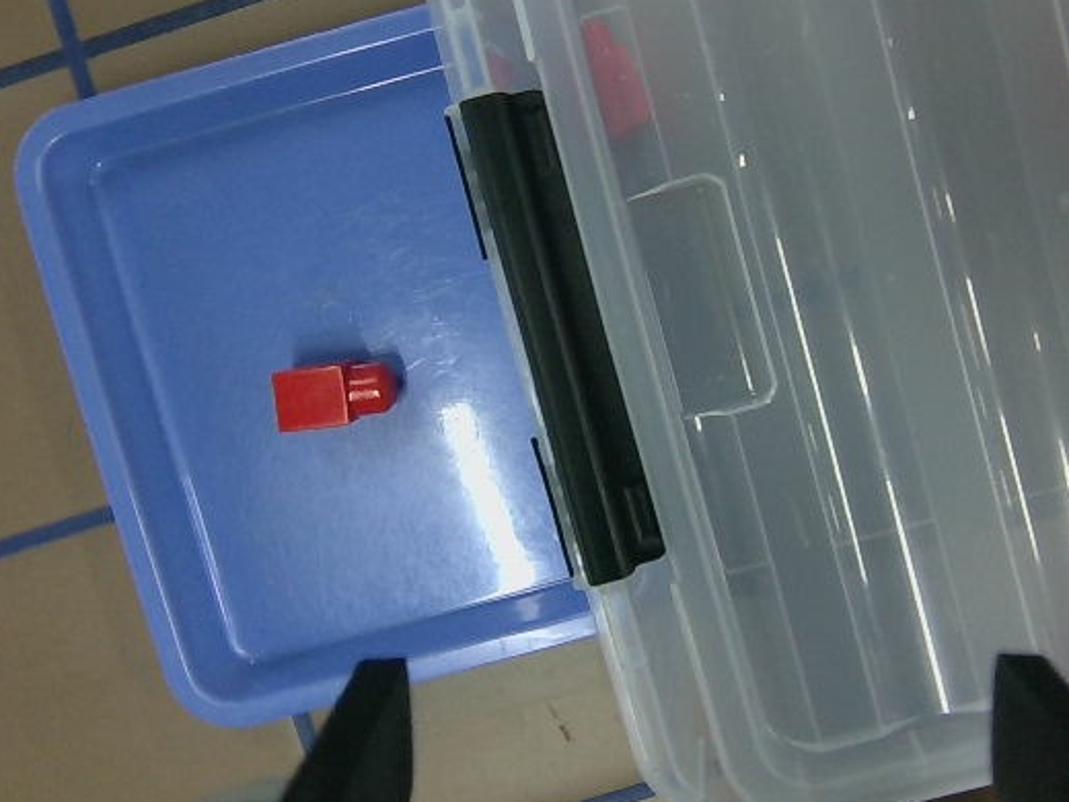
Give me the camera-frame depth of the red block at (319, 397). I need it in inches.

~19.3 inches.

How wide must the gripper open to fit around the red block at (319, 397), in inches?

~1.2 inches.

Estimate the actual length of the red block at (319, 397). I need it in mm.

~59 millimetres.

